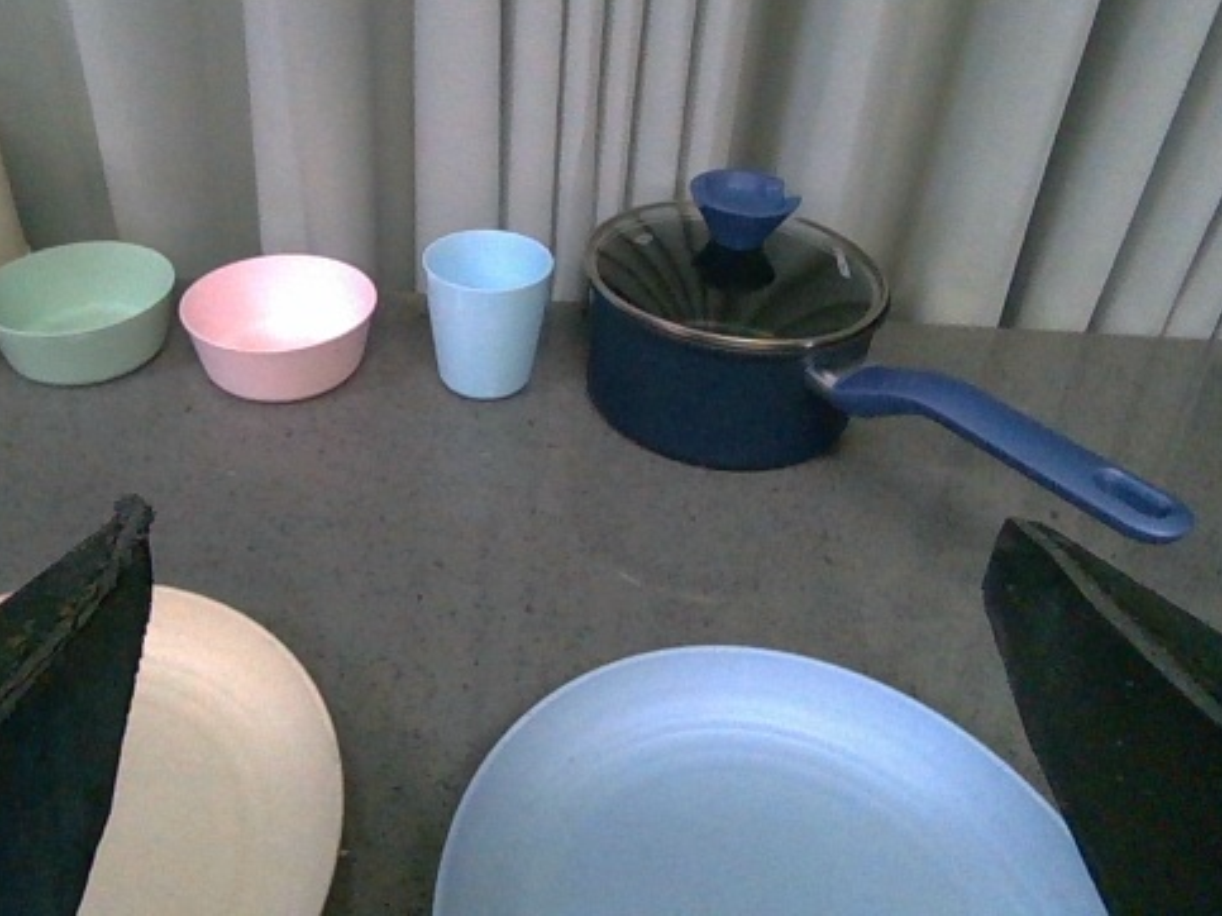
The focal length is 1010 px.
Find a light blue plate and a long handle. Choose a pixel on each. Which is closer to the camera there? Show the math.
Light blue plate: at (694, 778), depth: about 37.7 cm
Long handle: at (874, 390), depth: about 49.4 cm
Depths: 37.7 < 49.4
Answer: light blue plate
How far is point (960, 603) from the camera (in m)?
0.465
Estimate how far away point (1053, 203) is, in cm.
64.3
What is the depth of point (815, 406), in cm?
53.3
